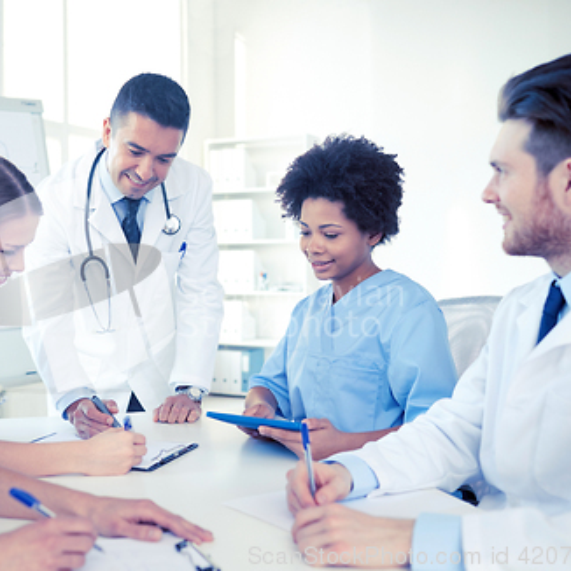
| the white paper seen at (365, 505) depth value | 1.20m |
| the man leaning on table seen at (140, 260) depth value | 2.14m |
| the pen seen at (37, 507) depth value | 1.05m |
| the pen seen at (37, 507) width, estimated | 0.01m |
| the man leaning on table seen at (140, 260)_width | 0.45m |
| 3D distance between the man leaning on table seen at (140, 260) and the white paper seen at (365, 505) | 1.06m |
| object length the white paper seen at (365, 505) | 0.34m |
